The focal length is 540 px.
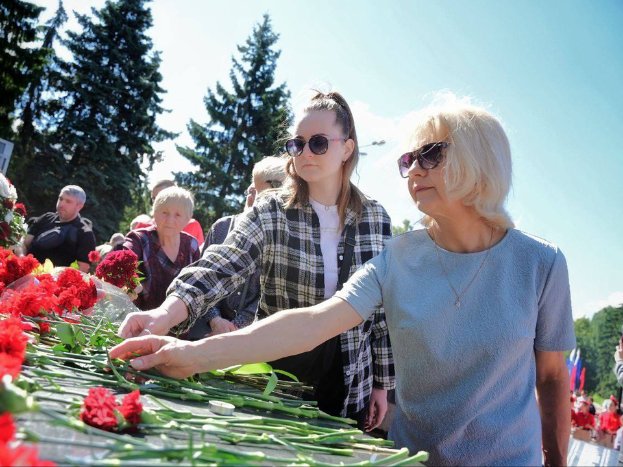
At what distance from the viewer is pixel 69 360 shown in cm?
146

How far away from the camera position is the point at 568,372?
1882 millimetres

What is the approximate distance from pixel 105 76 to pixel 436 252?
27.6 meters

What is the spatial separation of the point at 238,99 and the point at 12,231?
1036 inches

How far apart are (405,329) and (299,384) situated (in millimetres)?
470

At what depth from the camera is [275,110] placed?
95.9ft

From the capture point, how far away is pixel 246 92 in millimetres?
29250

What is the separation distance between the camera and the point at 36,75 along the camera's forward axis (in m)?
24.9

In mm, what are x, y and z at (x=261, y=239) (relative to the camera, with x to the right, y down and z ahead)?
(-235, 29, 2566)

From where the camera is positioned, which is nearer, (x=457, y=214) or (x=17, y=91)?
(x=457, y=214)

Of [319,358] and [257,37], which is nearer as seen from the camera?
[319,358]

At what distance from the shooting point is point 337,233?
9.12ft

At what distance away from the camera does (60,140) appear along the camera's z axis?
25.6 metres

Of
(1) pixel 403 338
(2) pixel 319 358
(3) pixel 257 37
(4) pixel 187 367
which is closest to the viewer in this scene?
(4) pixel 187 367

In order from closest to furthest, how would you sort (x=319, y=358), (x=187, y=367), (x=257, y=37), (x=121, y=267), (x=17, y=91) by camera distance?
(x=187, y=367) → (x=319, y=358) → (x=121, y=267) → (x=17, y=91) → (x=257, y=37)

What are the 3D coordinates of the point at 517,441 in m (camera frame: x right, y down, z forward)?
(0.63, 0.64, 1.66)

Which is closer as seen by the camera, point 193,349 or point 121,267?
point 193,349

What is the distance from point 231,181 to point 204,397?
26.5m

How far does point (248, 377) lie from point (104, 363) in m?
0.54

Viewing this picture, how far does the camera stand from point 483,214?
76.7 inches

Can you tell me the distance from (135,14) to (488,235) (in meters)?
29.8

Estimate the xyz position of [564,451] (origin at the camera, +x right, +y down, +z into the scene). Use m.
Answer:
(0.88, 0.76, 1.88)

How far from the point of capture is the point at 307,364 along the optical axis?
242 cm
